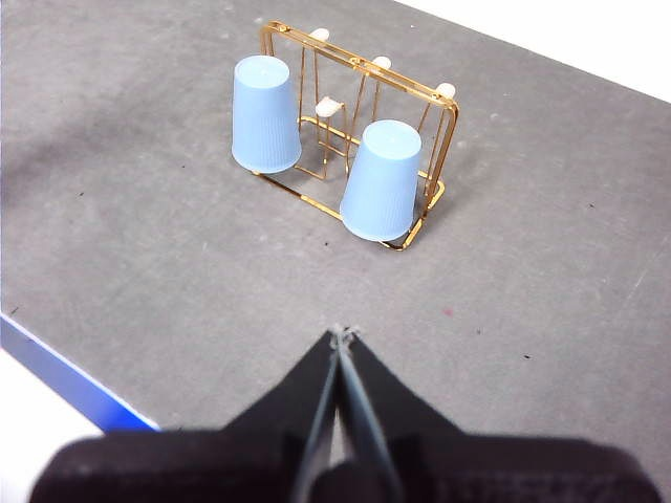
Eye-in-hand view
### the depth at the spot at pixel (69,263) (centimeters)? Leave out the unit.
51.1

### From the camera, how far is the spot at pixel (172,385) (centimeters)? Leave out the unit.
44.9

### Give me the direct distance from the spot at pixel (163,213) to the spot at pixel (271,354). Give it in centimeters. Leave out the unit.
22.1

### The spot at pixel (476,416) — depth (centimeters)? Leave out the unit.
45.2

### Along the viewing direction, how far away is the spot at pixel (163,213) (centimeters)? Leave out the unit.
55.7

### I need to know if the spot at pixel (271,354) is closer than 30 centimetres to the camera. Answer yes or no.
no

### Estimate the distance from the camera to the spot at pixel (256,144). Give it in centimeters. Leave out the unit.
48.8

